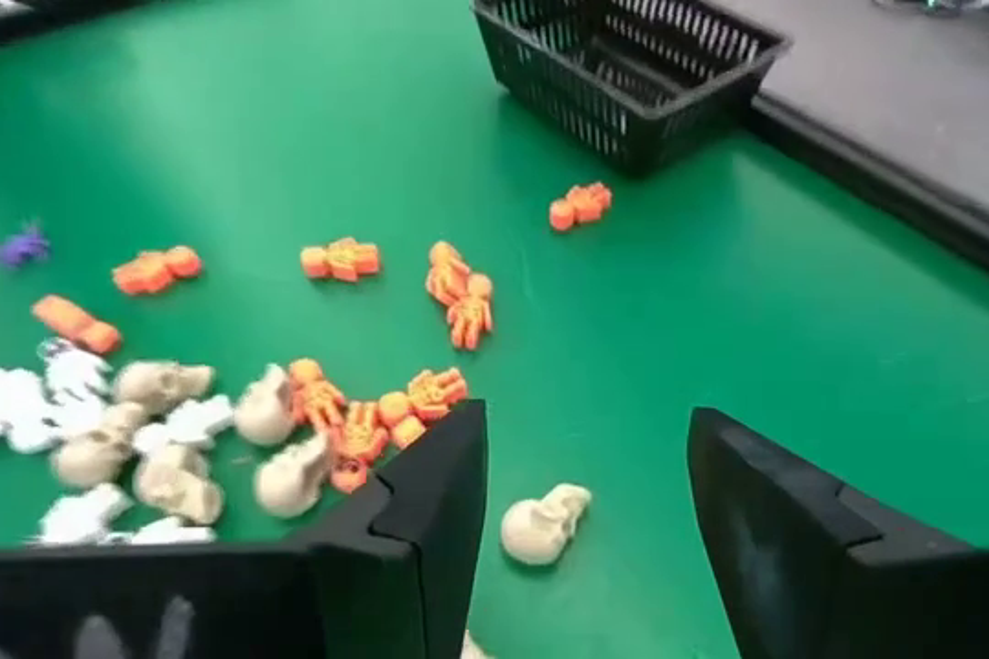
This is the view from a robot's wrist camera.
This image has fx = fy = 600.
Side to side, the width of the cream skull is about 23 mm.
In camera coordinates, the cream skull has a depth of 194 mm.
